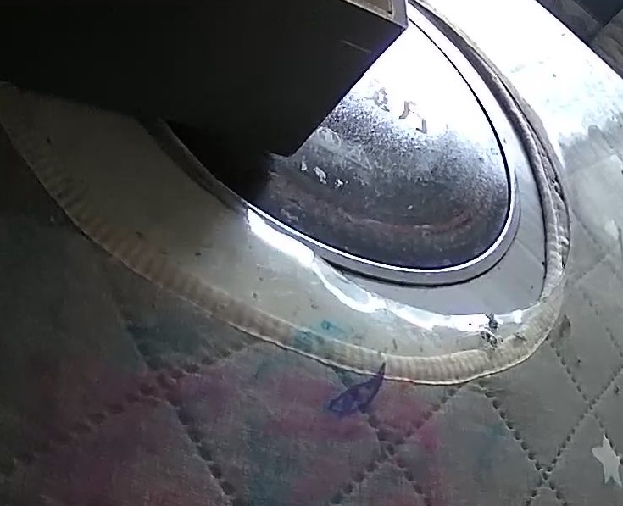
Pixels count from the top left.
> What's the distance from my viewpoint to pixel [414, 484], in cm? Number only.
18.4
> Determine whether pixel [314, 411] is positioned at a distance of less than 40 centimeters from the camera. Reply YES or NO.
YES.
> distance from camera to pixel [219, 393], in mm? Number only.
168
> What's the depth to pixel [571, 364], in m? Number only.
0.271
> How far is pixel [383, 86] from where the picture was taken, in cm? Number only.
31.5
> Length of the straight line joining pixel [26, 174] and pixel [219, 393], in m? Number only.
0.087
